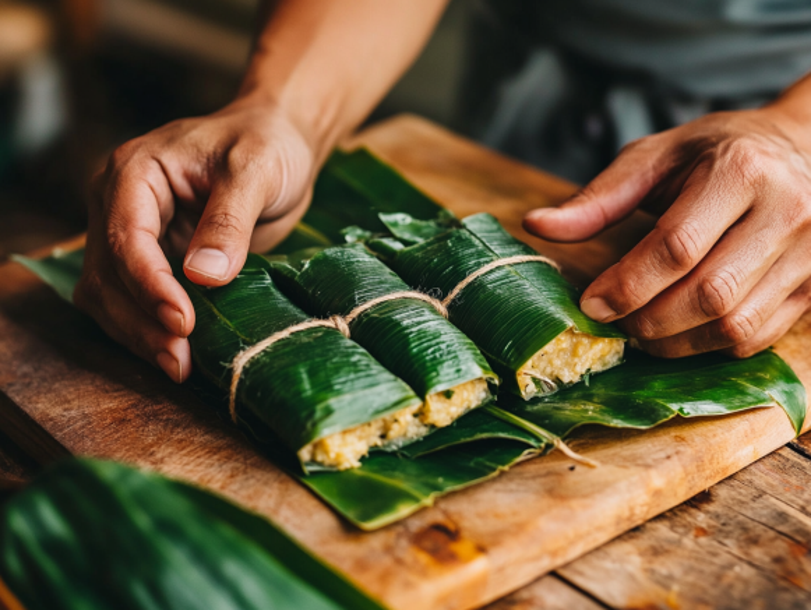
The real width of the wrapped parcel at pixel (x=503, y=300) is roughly 5.0 cm.
